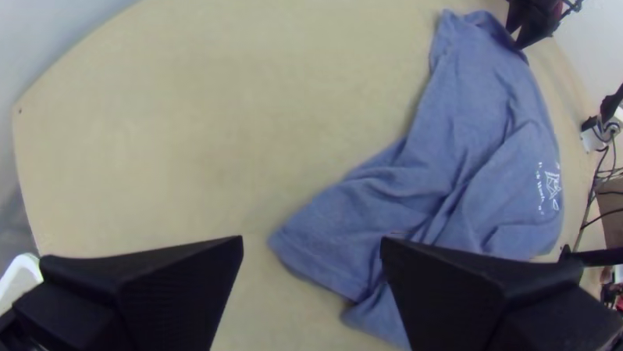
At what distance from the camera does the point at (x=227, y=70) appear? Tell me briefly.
The point at (x=227, y=70) lies at roughly 0.272m from the camera.
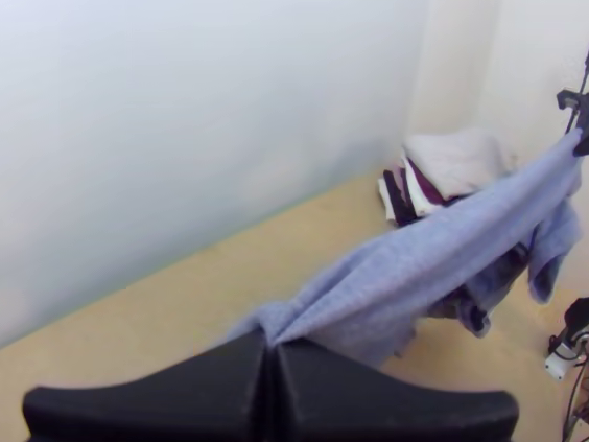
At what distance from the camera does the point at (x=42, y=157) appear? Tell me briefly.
The point at (x=42, y=157) lies at roughly 0.426m from the camera.
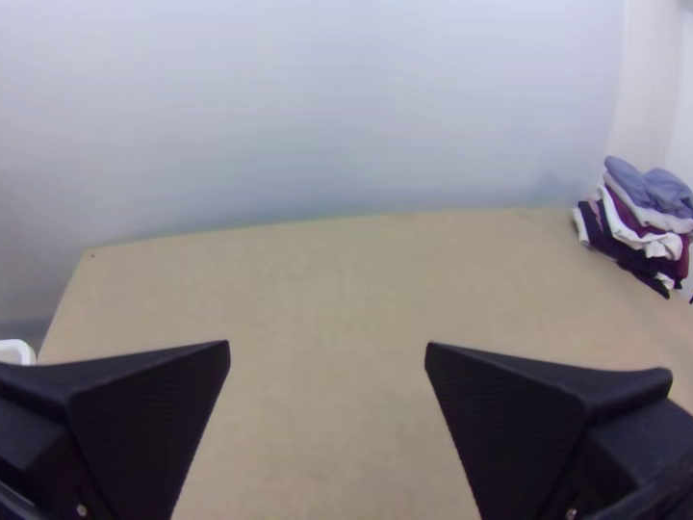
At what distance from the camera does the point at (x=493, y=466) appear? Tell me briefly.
The point at (x=493, y=466) lies at roughly 0.065m from the camera.
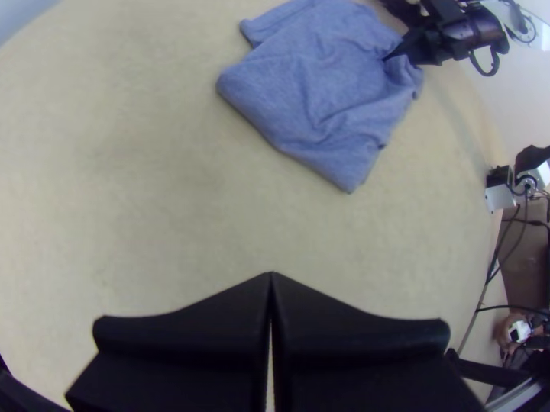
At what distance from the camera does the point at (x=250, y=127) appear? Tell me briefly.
The point at (x=250, y=127) lies at roughly 0.231m from the camera.
